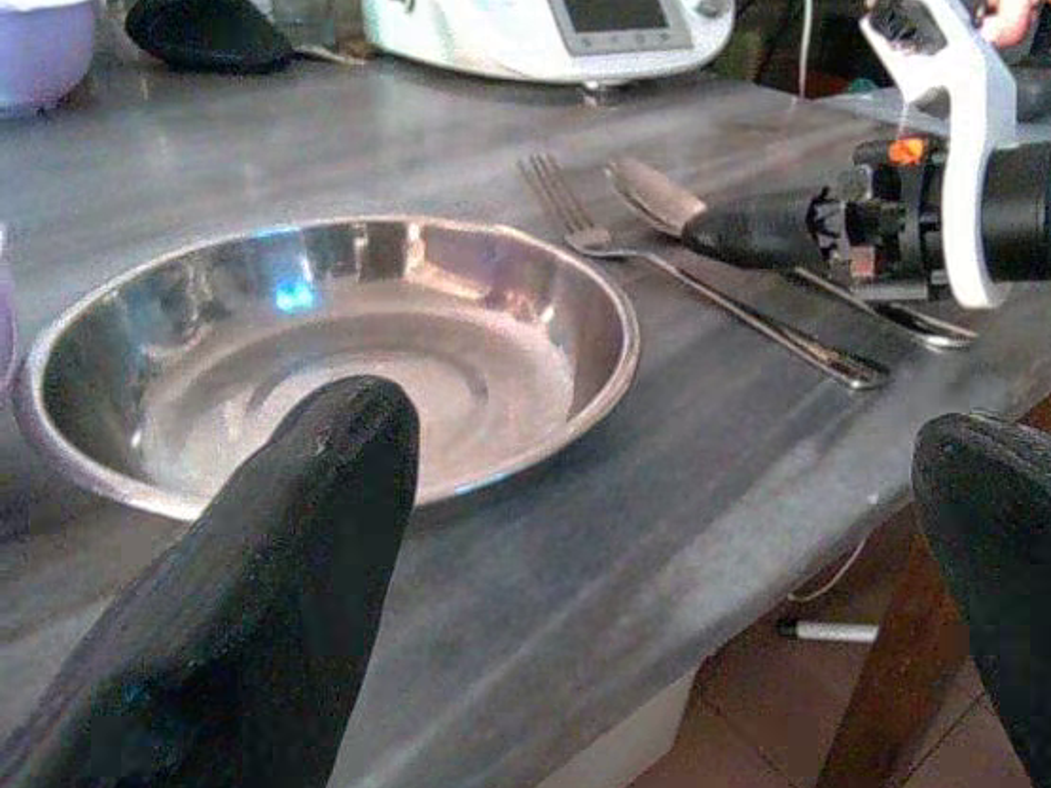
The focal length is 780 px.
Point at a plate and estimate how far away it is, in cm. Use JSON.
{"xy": [339, 355], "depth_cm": 26.1}
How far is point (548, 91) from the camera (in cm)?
61.2
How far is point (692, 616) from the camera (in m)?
0.188
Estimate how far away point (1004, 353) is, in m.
0.307
